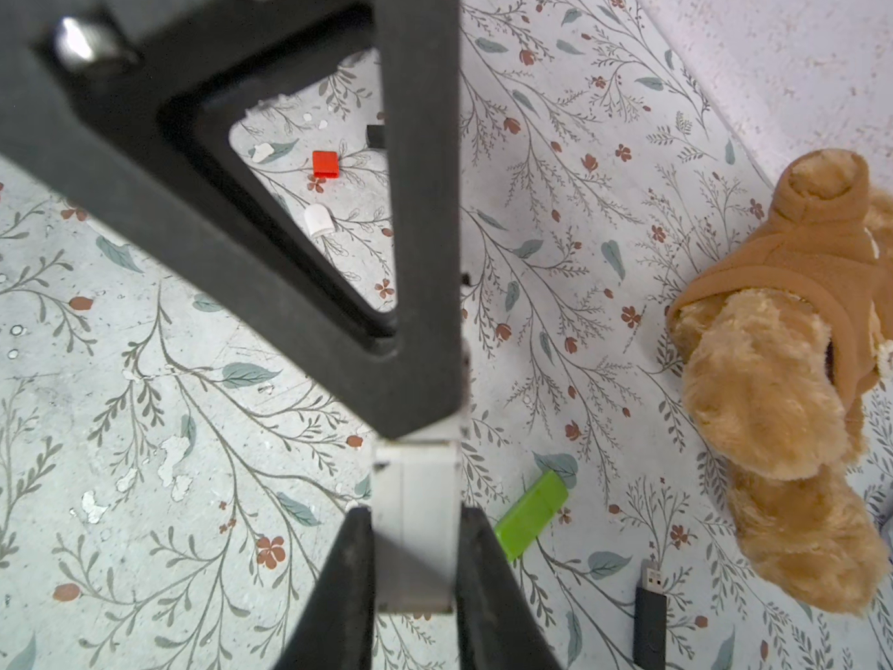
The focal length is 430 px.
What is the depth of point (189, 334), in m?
0.251
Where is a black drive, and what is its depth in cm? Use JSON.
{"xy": [648, 613], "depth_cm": 26.6}
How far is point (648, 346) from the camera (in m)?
0.333
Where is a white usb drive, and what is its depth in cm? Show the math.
Pixel: (412, 478)
Opposite edges: (372, 495), (461, 502)
Span in pixels = sqrt((461 - 372)^2 + (502 - 495)^2) = 89 px
True span ≈ 1.8 cm
Depth = focal length * true span / span in pixels = 430 * 1.8 / 89 = 8.7 cm
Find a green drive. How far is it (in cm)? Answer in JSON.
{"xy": [532, 516], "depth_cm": 26.3}
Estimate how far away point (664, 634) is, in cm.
26.4
